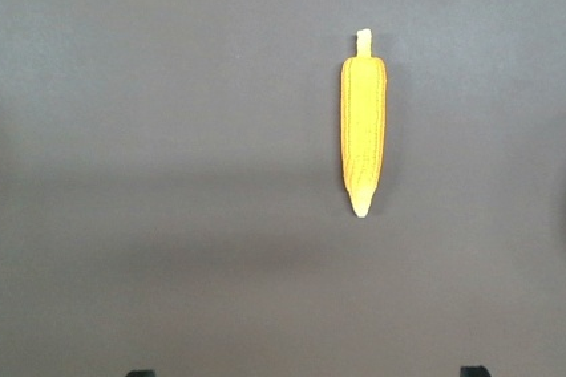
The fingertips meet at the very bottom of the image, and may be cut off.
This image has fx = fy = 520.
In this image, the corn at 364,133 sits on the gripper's right.
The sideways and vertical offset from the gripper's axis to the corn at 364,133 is 1.4 inches to the right and 2.9 inches up.
